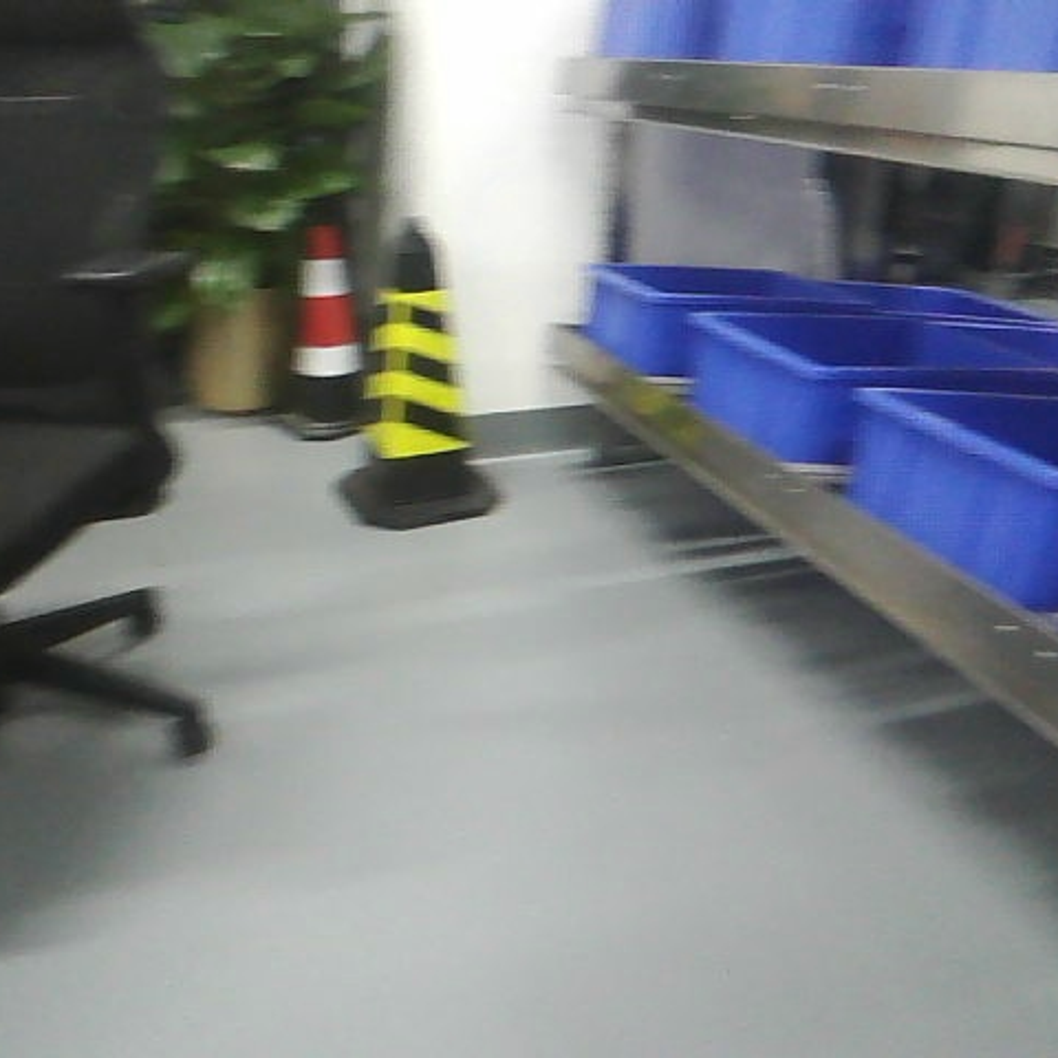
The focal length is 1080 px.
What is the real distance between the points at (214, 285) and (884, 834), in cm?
200.2
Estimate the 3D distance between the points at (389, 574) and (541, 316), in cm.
79.9
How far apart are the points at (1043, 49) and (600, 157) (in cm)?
138.2
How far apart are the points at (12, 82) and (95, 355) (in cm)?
42.5
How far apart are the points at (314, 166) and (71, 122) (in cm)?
110.7
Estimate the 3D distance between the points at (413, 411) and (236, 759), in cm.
95.9
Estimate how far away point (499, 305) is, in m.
2.505
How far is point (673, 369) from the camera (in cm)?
204.3
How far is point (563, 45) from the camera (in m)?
2.350
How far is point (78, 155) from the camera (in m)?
1.570
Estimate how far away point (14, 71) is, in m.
1.600
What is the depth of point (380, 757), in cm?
158.5
